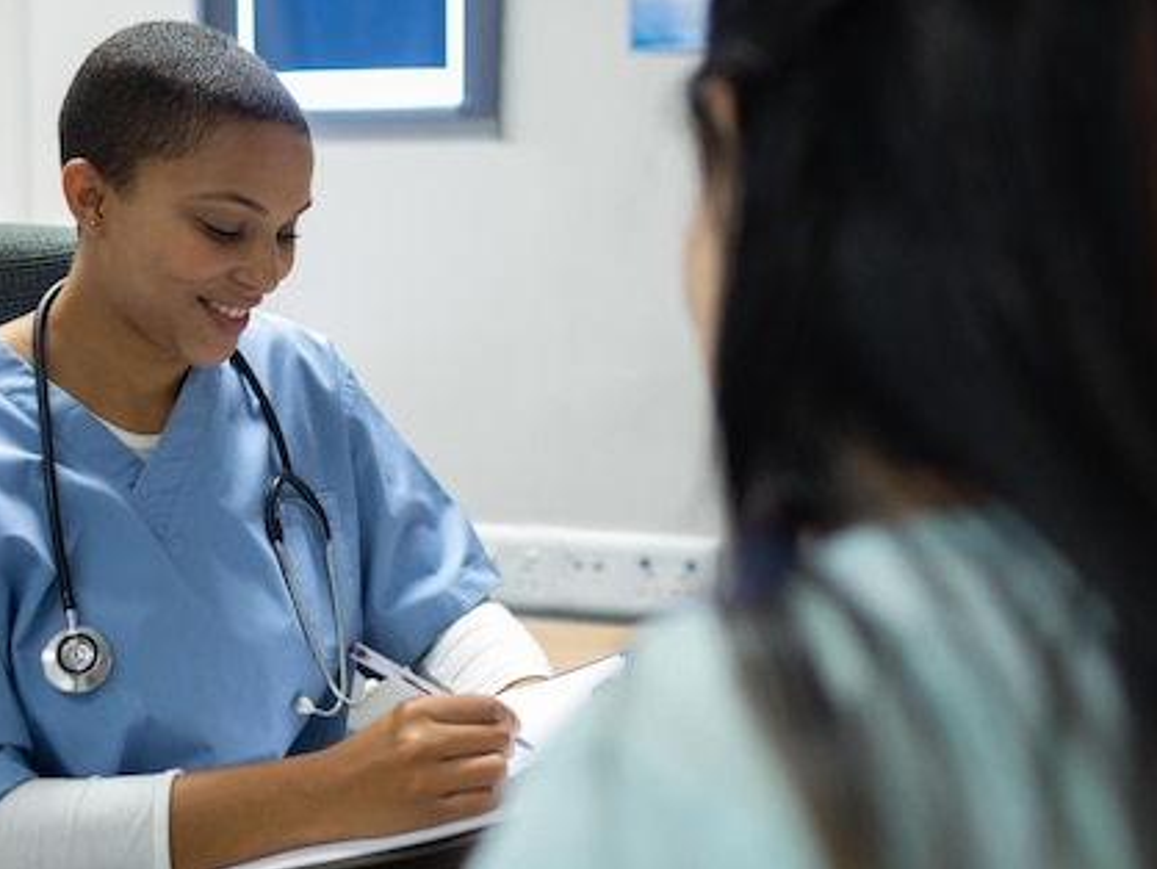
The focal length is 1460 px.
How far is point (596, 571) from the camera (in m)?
2.078
